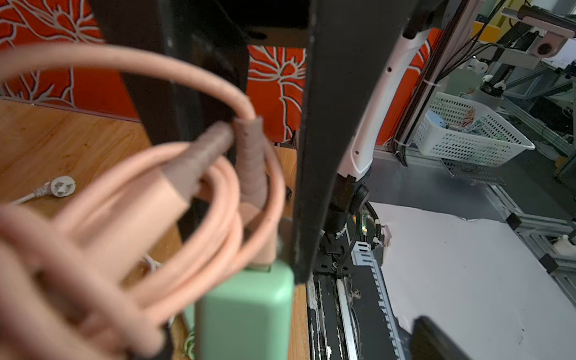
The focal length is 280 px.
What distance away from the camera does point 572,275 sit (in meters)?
0.57

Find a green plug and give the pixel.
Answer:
(244,338)

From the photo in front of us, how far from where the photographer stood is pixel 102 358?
0.04m

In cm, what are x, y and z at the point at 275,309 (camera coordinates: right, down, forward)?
(-0.3, 3.0, 7.0)

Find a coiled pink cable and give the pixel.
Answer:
(57, 277)

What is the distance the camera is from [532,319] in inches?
18.54

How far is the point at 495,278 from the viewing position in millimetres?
520

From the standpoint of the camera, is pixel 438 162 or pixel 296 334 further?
pixel 438 162

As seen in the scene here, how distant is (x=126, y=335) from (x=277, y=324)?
0.04 meters

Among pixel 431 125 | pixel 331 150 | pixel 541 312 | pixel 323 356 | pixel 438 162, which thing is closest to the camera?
pixel 331 150

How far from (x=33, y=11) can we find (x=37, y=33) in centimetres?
4.1

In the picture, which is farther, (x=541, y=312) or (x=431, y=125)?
(x=431, y=125)

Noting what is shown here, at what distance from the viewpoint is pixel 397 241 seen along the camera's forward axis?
540mm

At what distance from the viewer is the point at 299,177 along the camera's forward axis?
0.221 ft

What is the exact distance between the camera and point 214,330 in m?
0.07

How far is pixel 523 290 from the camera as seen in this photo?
514 millimetres

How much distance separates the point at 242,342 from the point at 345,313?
38.4cm

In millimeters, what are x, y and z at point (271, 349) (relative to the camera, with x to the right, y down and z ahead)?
(-4, 40, 73)

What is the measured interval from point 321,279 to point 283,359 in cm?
38.9
